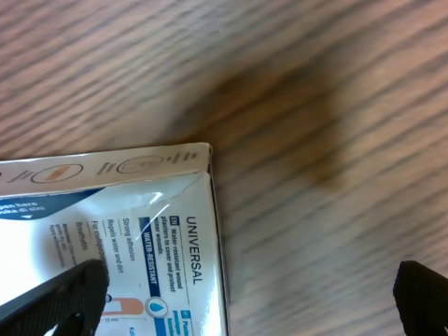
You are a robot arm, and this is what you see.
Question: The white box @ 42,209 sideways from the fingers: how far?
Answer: Just about 6.1 cm to the left.

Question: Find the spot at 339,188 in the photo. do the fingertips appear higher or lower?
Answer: The fingertips are lower in the photo.

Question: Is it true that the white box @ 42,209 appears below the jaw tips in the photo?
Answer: No.

